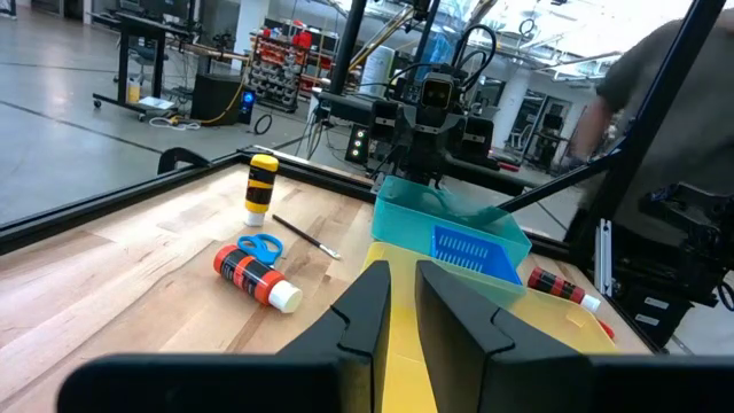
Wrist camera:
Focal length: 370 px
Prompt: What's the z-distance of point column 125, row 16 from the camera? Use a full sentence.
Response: The estimated depth of point column 125, row 16 from the camera is 3690 millimeters.

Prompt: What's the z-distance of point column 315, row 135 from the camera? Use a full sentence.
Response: The estimated depth of point column 315, row 135 from the camera is 1378 millimeters.

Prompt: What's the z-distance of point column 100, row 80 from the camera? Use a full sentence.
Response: The estimated depth of point column 100, row 80 from the camera is 5014 millimeters.

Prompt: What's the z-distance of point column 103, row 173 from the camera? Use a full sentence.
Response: The estimated depth of point column 103, row 173 from the camera is 2578 millimeters.

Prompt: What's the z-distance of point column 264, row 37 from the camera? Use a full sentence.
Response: The estimated depth of point column 264, row 37 from the camera is 5062 millimeters.

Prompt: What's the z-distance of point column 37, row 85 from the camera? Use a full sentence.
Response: The estimated depth of point column 37, row 85 from the camera is 4040 millimeters.

